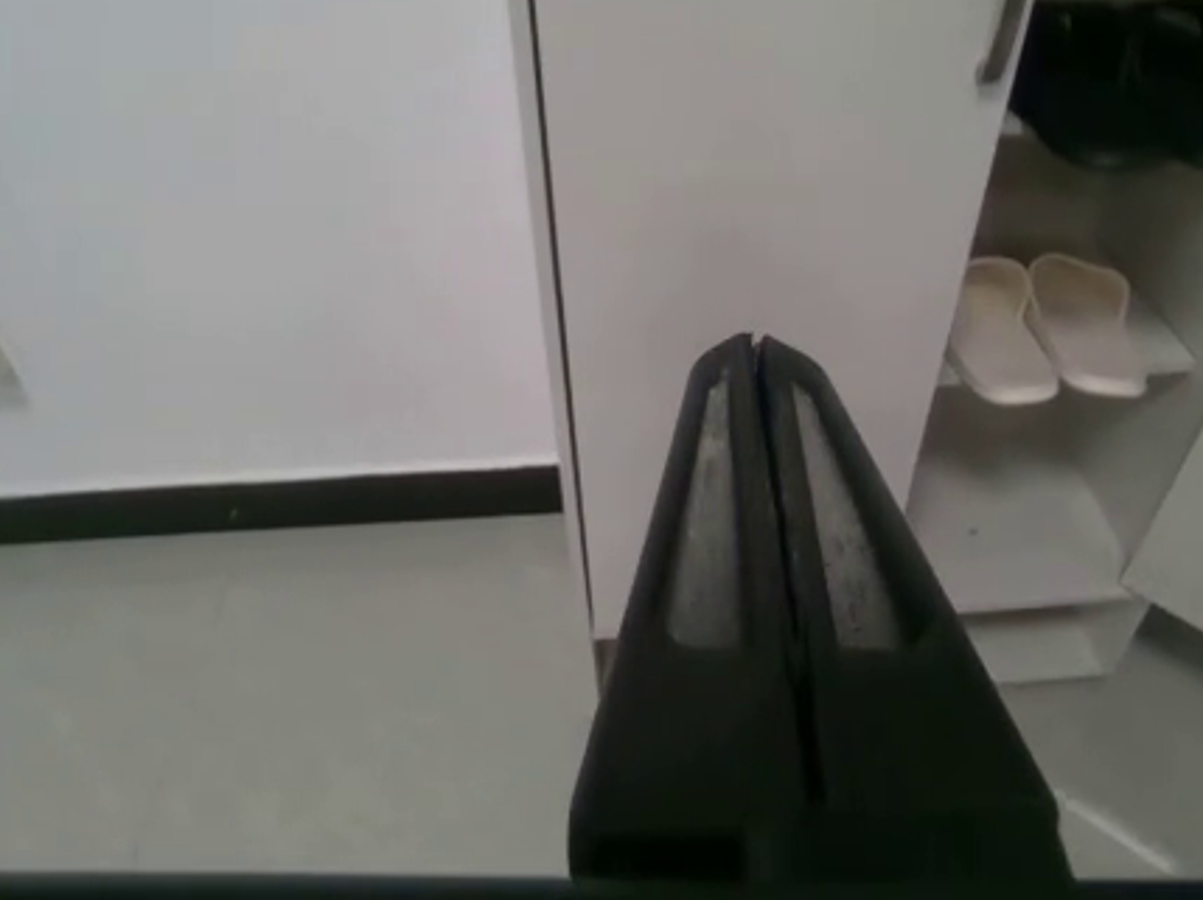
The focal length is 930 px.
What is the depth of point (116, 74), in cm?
69.2
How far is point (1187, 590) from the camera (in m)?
0.767
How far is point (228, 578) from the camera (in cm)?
96.7
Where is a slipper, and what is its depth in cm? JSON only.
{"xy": [1081, 287], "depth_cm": 74.9}
